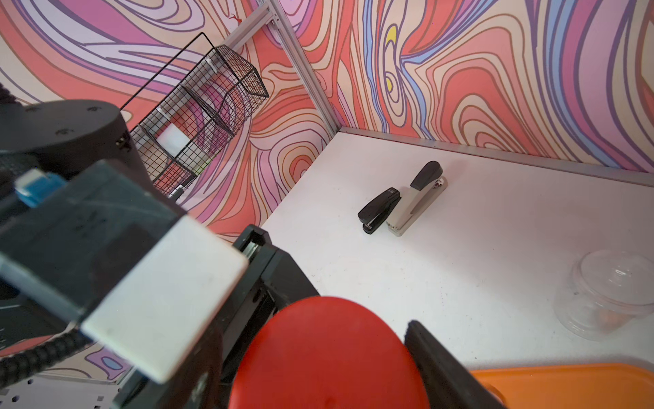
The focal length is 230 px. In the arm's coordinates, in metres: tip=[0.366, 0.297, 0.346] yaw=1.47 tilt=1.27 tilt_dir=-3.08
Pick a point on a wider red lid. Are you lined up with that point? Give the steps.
Wider red lid: pixel (329, 354)
Spot straight below the gripper: (317, 334)
Gap right in the image ~ 0.010 m
Gap up in the image ~ -0.010 m
Image right, in the arm's axes = (cos(yaw), sin(yaw)) = (cos(1.47), sin(1.47)) = (0.101, 0.995)
Image up, in the arm's axes = (-sin(yaw), cos(yaw)) = (-0.995, 0.101)
Move = gap right * image right + gap up * image up = 0.010 * (0.101, 0.995) + (-0.010) * (-0.995, 0.101) = (0.011, 0.009) m
Goal = tip + move = (0.366, 0.297) + (0.011, 0.009) = (0.377, 0.306) m
Distance to move = sqrt(0.011**2 + 0.009**2) = 0.014 m
Lined up (within 0.02 m)? 0.014 < 0.02, so yes
